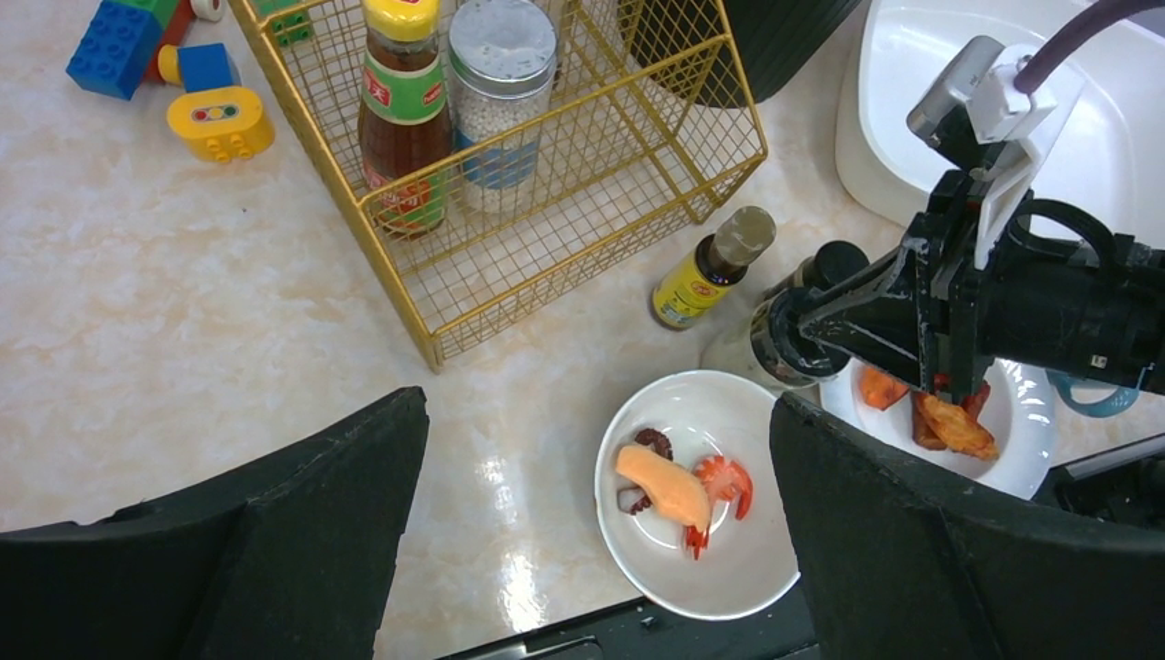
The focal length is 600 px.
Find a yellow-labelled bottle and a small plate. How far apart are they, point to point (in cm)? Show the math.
Yellow-labelled bottle: at (697, 282), depth ~ 39.4 cm
Small plate: at (705, 406), depth ~ 42.8 cm
Difference in the image plane ~ 8.7 cm
Depth difference = 42.8 - 39.4 = 3.4 cm
Distance = sqrt(difference in the image plane**2 + depth difference**2) = sqrt(8.7**2 + 3.4**2) = 9.3 cm
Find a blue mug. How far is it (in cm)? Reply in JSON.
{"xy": [1114, 404], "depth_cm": 44.3}
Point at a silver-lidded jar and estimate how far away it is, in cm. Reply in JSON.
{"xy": [503, 47], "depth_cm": 30.2}
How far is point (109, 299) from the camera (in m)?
0.409
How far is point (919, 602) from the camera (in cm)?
8.0
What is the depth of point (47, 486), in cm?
37.4
